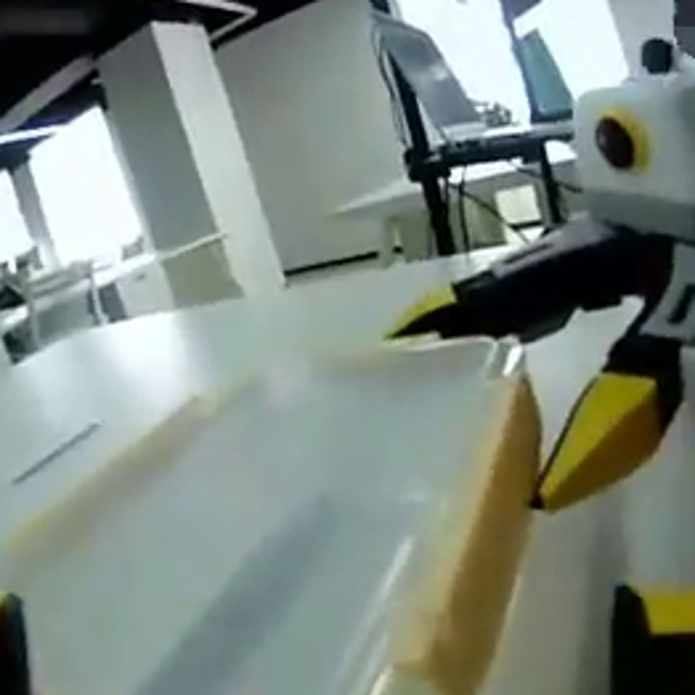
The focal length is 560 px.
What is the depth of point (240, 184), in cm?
462.3
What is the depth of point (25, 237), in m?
5.718
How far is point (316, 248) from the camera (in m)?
5.204
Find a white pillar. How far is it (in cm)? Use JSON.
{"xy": [171, 110], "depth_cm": 410.6}
